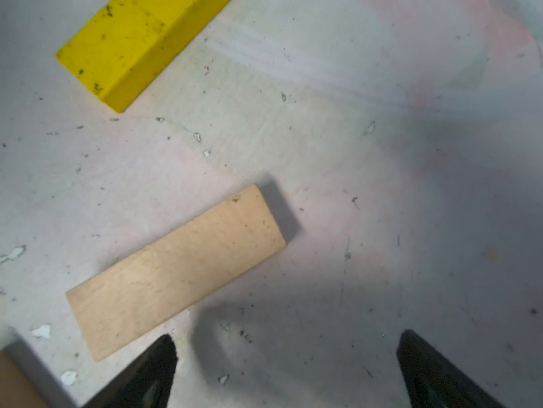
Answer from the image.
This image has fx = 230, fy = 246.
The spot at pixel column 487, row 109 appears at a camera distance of 4.8 in.
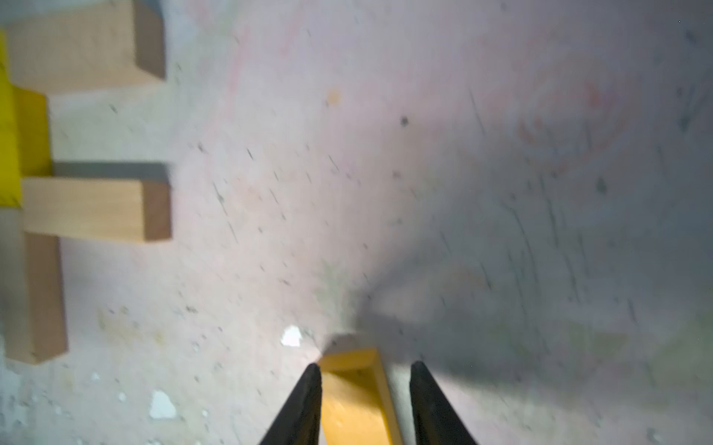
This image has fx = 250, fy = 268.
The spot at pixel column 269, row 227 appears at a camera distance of 4.9 in.
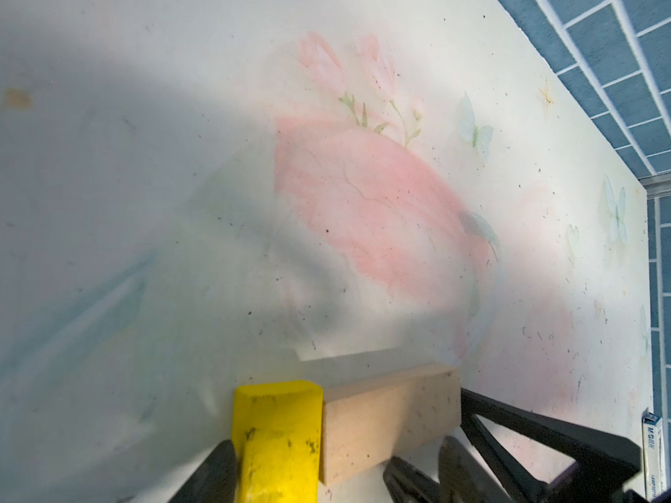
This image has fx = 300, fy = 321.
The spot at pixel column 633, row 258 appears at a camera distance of 18.6 in.
